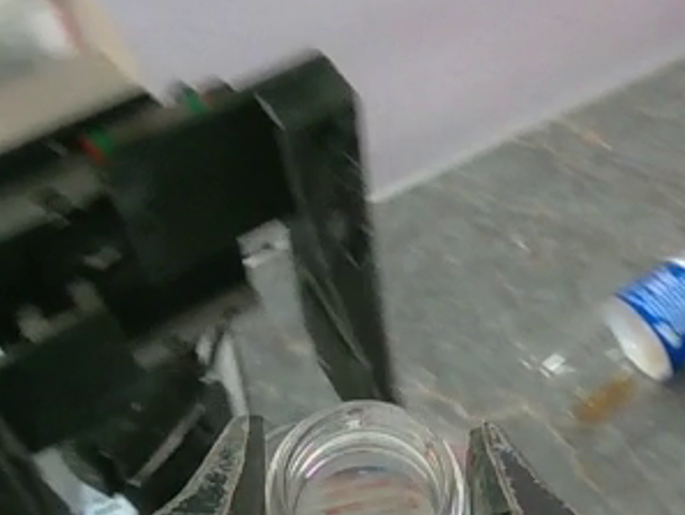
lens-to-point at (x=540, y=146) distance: 73.8 centimetres
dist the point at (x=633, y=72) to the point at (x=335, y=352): 60.3 centimetres
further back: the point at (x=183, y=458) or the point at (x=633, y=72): the point at (x=633, y=72)
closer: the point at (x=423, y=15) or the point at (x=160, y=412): the point at (x=160, y=412)
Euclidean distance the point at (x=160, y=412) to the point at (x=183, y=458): 4.6 centimetres
